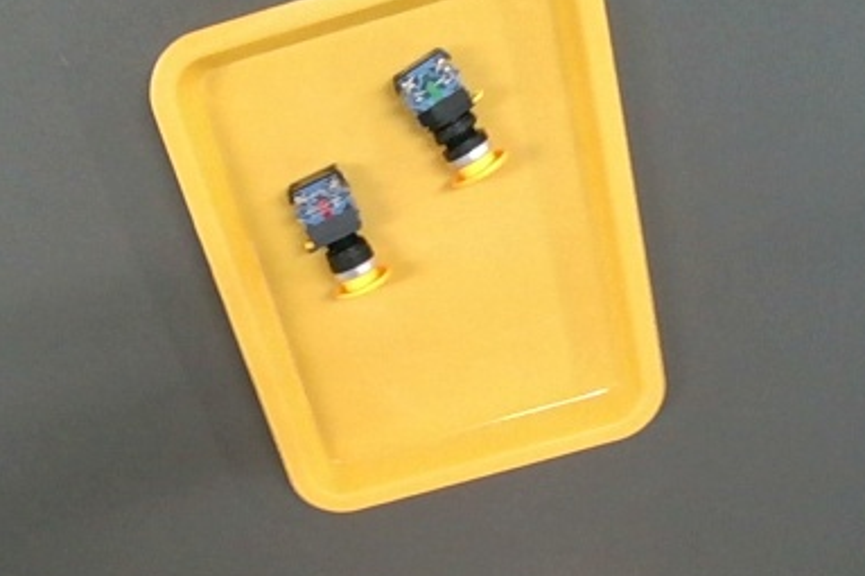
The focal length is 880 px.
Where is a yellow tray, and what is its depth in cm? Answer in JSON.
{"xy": [484, 351], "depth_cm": 60.7}
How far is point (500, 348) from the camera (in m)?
0.606
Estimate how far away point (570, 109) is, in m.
0.544
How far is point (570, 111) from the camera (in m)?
0.544
